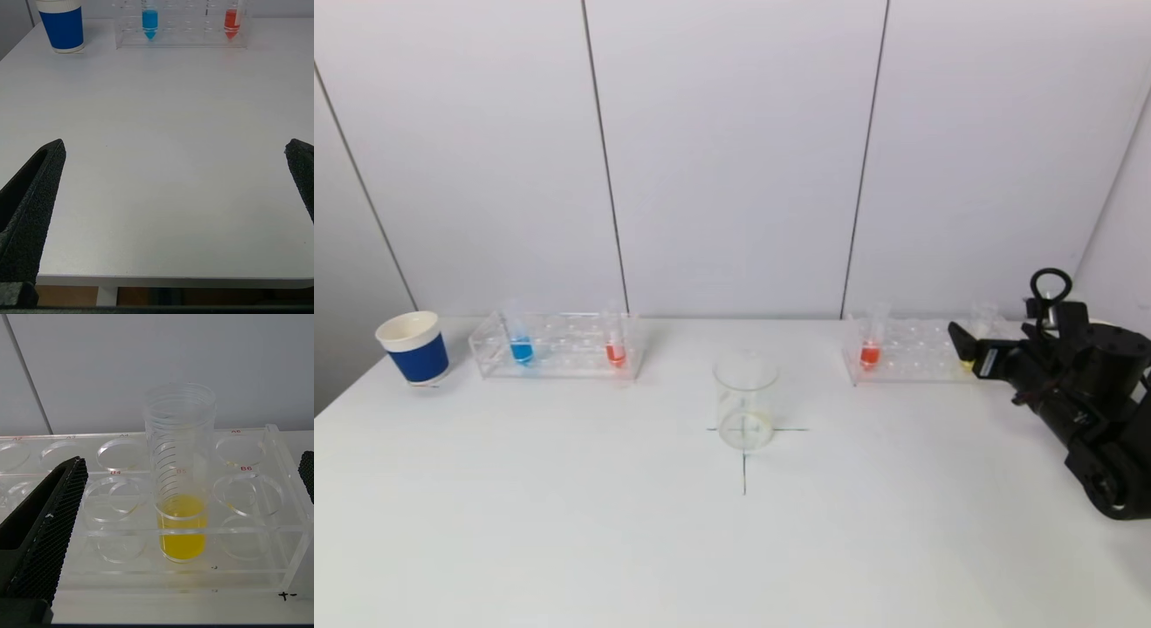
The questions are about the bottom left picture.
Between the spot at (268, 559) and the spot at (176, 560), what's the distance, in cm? 6.7 cm.
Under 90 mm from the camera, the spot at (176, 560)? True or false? False.
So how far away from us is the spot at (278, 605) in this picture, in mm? 167 mm.
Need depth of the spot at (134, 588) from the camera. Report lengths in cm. 18.3 cm.
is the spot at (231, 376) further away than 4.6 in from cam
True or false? True.
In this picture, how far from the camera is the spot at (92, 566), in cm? 19.1 cm.
